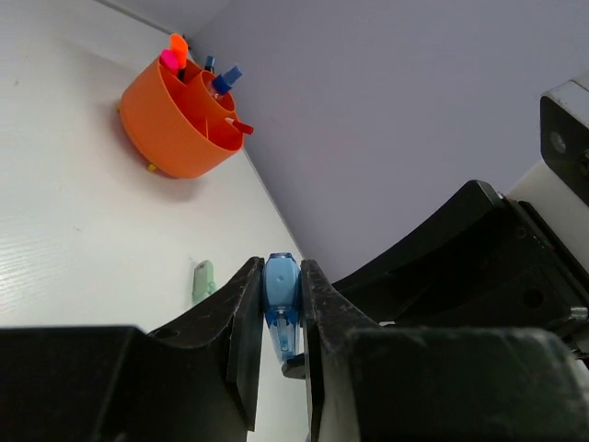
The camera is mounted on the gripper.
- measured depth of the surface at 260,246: 613 millimeters
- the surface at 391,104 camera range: 687 millimeters
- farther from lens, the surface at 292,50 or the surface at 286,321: the surface at 292,50
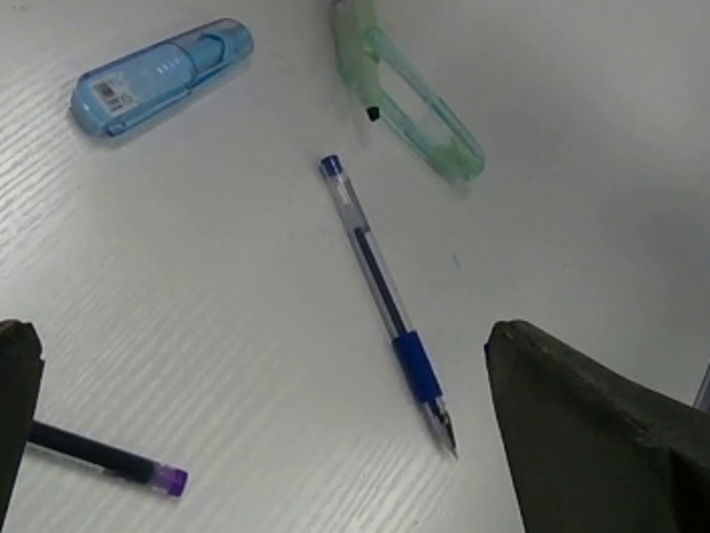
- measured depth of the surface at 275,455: 295 millimeters
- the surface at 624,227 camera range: 428 millimeters
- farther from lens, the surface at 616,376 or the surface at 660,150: the surface at 660,150
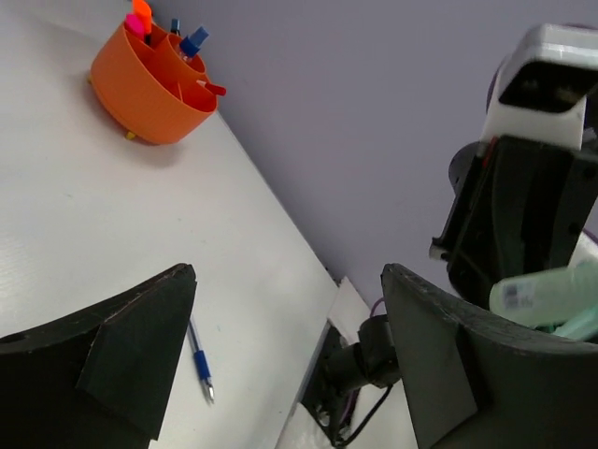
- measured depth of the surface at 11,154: 332 millimeters
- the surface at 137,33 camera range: 436 millimeters
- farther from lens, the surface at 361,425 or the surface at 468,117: the surface at 468,117
